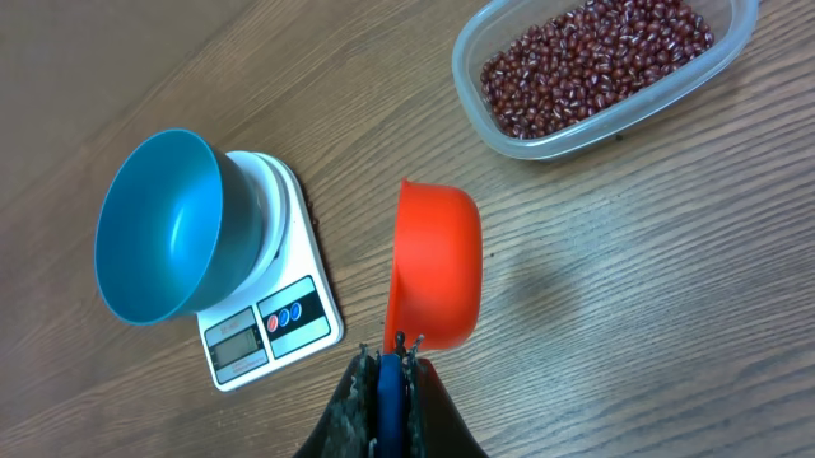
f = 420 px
- how wide would u say the blue bowl located at (180, 216) is
- 16.7 centimeters
